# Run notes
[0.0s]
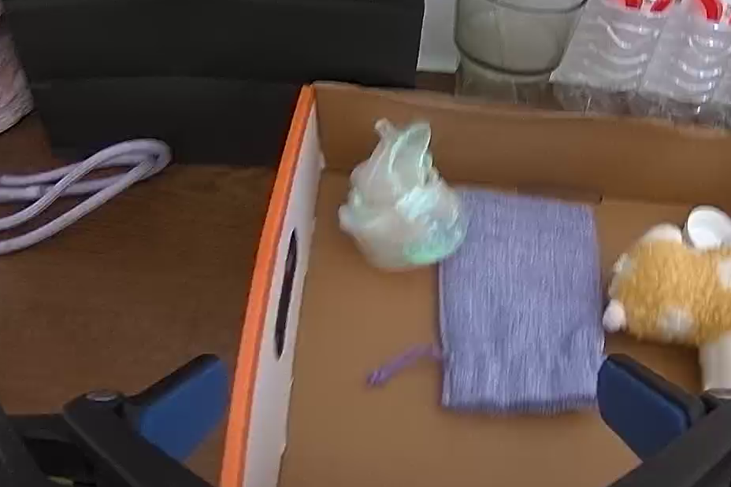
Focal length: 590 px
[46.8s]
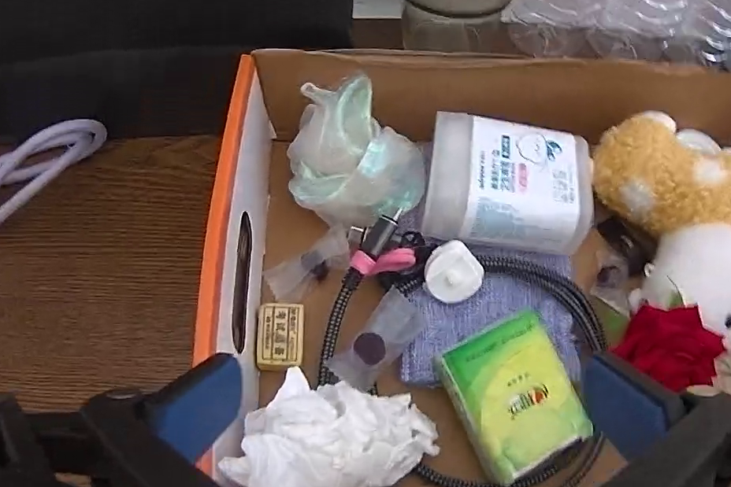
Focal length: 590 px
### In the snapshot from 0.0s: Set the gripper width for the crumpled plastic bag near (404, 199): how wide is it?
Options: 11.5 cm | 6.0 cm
6.0 cm

